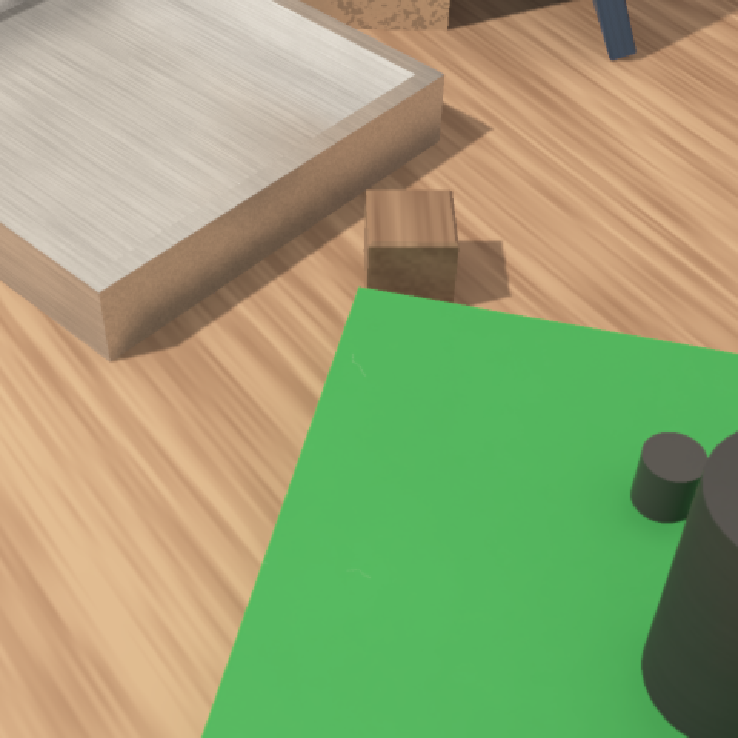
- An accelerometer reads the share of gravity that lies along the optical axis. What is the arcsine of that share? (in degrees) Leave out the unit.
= 46
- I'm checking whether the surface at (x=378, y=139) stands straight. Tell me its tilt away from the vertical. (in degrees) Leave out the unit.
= 0
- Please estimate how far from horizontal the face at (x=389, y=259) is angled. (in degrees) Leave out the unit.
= 90
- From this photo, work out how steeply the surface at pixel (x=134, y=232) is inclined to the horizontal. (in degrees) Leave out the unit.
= 0
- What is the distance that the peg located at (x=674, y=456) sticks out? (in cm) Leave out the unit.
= 1.2
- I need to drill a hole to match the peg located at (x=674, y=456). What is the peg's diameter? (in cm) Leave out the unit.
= 1.2
